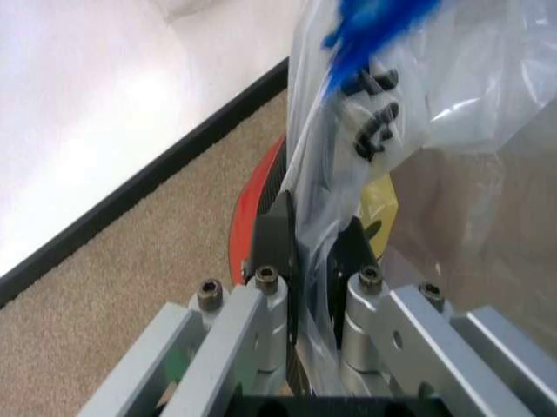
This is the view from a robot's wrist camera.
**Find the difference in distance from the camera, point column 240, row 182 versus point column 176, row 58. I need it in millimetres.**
126

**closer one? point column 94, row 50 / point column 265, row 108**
point column 94, row 50

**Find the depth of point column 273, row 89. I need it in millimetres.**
538

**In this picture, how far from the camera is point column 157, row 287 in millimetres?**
489

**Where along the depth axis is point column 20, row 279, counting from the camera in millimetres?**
507

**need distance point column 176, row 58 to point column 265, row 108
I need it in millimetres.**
195

